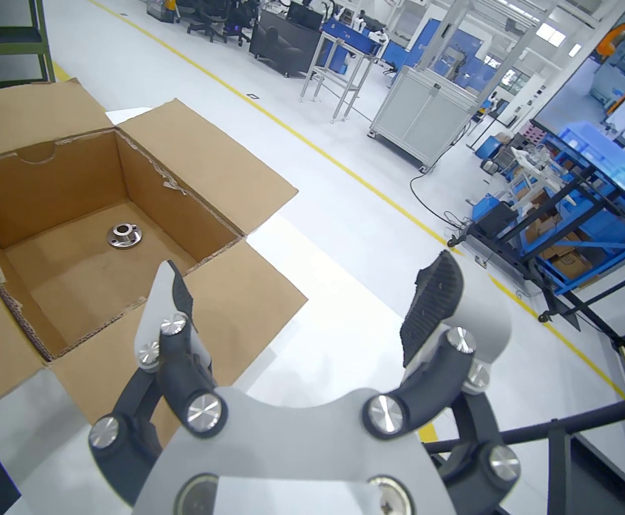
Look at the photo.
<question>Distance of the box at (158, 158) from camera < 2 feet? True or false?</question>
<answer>True</answer>
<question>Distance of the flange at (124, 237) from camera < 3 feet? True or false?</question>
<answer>True</answer>
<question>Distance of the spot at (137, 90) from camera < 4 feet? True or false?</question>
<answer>False</answer>
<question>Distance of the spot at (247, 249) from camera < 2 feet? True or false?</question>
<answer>True</answer>
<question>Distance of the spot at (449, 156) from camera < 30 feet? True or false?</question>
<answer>True</answer>
